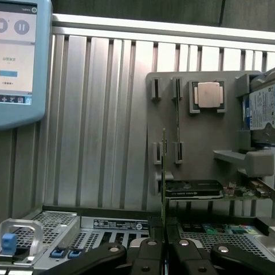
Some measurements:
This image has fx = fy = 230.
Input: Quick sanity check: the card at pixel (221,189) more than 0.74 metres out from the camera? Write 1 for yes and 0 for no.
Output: 0
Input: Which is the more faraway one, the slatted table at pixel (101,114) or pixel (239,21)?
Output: pixel (239,21)
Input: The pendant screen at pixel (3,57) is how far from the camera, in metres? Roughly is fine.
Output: 0.38
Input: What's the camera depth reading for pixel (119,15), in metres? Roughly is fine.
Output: 1.30
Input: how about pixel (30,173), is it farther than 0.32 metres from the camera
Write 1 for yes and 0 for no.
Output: 1
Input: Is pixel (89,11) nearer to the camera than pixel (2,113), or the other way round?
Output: pixel (2,113)
